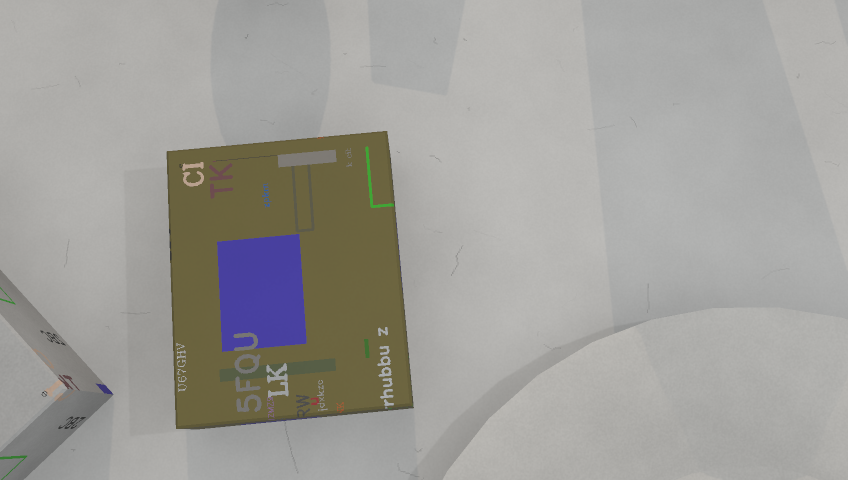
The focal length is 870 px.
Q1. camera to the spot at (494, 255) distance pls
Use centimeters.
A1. 30.1

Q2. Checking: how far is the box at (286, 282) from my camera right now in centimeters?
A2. 27.0

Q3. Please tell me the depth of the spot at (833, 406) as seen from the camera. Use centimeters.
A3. 27.8

